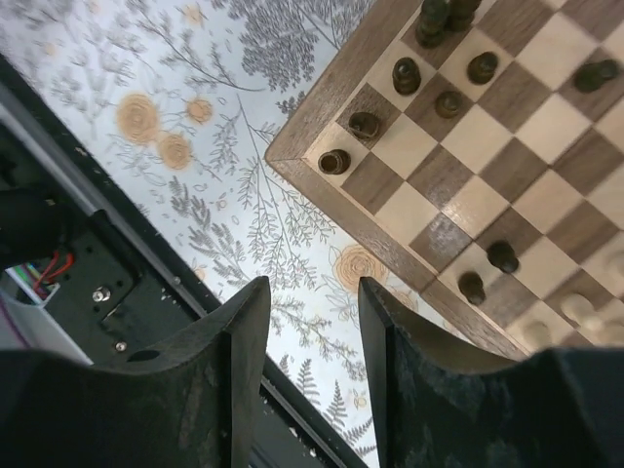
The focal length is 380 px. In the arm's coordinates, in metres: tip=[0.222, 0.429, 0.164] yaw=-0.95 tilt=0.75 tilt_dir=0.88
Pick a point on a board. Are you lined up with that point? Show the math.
Board: at (523, 170)
Spot straight below the gripper: (354, 240)
Gap right in the image ≈ 0.103 m
Gap up in the image ≈ 0.047 m
Image right, in the arm's axes = (cos(yaw), sin(yaw)) = (cos(-0.95), sin(-0.95)) = (0.582, -0.813)
Image up, in the arm's axes = (-sin(yaw), cos(yaw)) = (0.813, 0.582)
Move = gap right × image right + gap up × image up = 0.103 × (0.582, -0.813) + 0.047 × (0.813, 0.582) = (0.098, -0.056) m
New position = tip + move = (0.222, 0.429) + (0.098, -0.056) = (0.320, 0.373) m
Distance to move = √(0.098² + (-0.056)²) = 0.113 m
Lined up (within 0.02 m)? 0.113 ≥ 0.02, so no
